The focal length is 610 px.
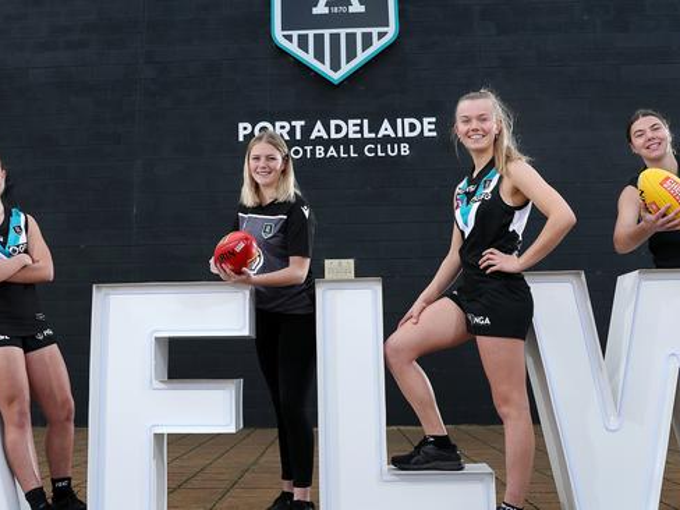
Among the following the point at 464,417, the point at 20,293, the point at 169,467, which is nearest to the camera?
the point at 20,293

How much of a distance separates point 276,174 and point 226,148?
3.08 m

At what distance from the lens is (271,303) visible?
2.14 meters

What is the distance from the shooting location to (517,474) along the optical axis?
177 centimetres

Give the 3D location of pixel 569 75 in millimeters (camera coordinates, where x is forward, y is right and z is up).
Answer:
(5168, 1917, 1498)

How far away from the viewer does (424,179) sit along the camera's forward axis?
5.09 meters

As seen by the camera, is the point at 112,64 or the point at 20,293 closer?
the point at 20,293

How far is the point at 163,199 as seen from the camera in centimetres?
511

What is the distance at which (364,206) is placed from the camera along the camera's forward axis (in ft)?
16.6

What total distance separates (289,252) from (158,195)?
10.7ft

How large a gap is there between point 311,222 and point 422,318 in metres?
0.60

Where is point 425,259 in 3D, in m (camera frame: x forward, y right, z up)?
(5.01, 0.70, -0.04)

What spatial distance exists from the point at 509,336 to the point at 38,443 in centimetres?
393

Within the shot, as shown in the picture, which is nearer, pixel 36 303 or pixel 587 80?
pixel 36 303

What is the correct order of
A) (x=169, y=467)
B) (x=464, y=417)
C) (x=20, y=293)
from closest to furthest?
(x=20, y=293) → (x=169, y=467) → (x=464, y=417)

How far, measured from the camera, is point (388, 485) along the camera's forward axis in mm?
1793

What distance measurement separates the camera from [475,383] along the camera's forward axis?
487 cm

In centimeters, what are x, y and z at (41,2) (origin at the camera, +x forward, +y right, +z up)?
(538, -264, 223)

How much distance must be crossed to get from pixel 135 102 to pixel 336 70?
173 cm

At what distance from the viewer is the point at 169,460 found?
367 centimetres

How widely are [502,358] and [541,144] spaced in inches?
147

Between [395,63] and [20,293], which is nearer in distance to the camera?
[20,293]

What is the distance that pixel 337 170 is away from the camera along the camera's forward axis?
5110 mm
